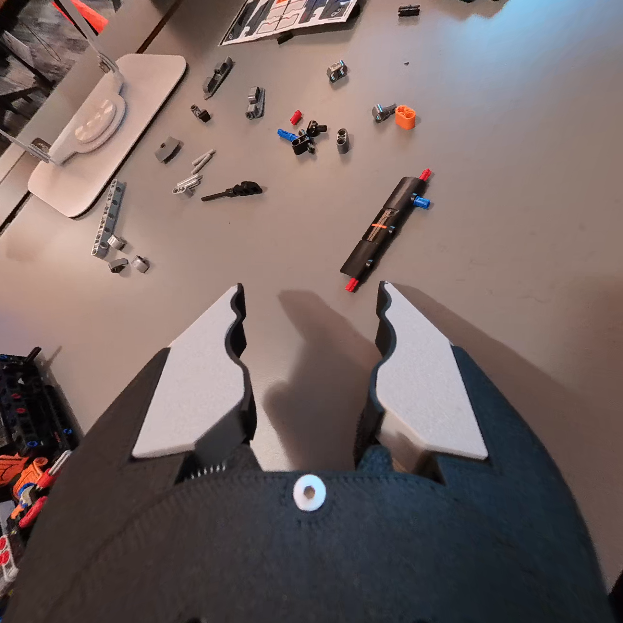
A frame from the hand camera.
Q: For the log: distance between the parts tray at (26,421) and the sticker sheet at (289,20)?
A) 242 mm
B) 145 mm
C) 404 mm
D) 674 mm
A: C
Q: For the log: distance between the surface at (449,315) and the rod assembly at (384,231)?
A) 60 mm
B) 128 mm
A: A
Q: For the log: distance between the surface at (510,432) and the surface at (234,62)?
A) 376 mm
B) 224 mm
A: A
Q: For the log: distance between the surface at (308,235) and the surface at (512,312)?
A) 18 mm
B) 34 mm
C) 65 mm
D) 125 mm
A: D
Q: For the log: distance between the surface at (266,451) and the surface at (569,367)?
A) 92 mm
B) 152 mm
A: B
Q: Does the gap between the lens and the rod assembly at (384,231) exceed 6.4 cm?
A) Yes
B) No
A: A
